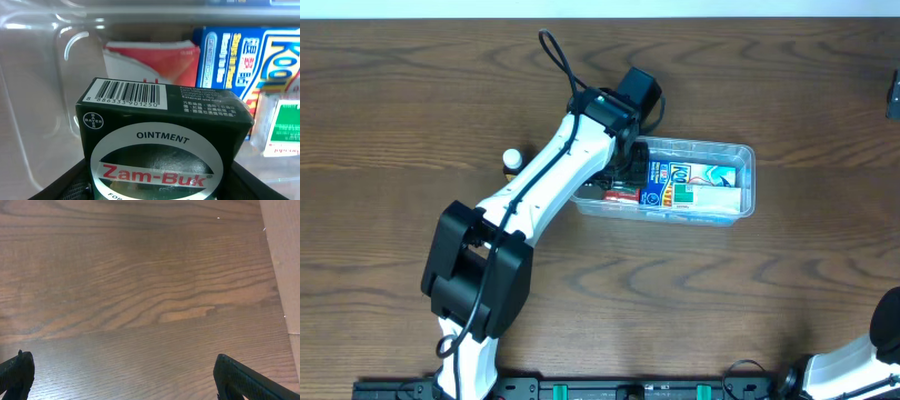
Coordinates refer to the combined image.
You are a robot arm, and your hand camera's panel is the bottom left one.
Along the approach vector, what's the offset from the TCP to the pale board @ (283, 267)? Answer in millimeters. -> Approx. 303 mm.
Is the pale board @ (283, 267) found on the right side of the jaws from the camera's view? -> Yes
